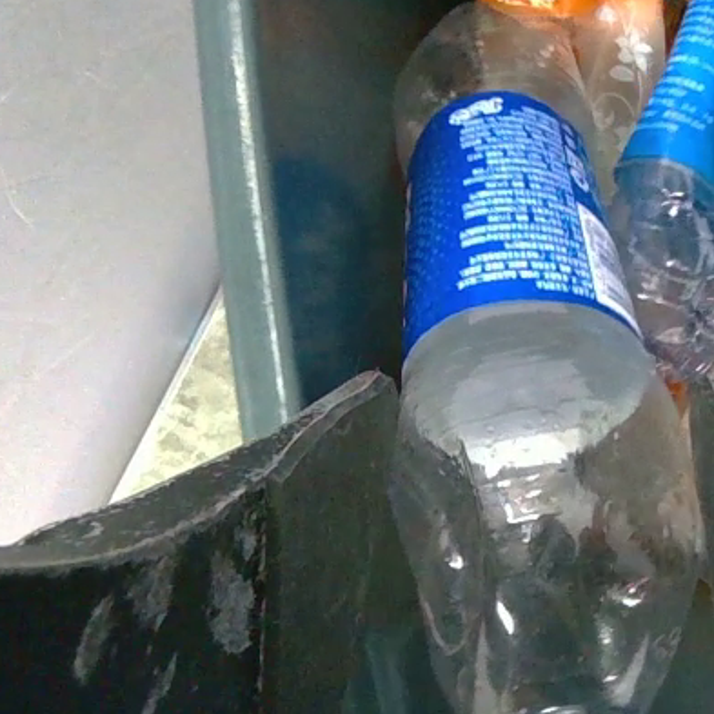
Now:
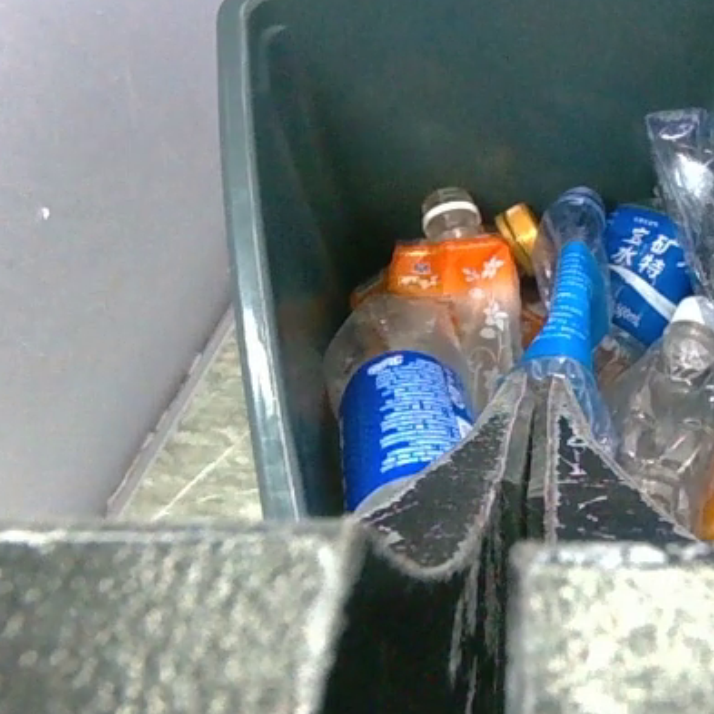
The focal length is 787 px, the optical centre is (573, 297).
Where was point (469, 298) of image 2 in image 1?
[597, 21]
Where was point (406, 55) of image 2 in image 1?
out of view
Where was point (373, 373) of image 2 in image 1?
[458, 122]
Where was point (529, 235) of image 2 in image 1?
out of view
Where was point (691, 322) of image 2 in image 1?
out of view
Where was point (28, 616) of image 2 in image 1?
on the gripper
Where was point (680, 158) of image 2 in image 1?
out of view
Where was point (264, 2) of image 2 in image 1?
out of view
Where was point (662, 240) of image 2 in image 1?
out of view
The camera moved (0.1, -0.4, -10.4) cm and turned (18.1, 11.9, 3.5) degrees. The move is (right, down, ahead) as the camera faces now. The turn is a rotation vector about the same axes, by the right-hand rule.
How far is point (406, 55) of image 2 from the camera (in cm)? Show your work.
In image 1: out of view, so can't triangulate
Depth by eye ≈ 34.9 cm
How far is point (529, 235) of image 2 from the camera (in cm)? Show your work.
In image 1: out of view, so can't triangulate
Depth by eye ≈ 42.8 cm
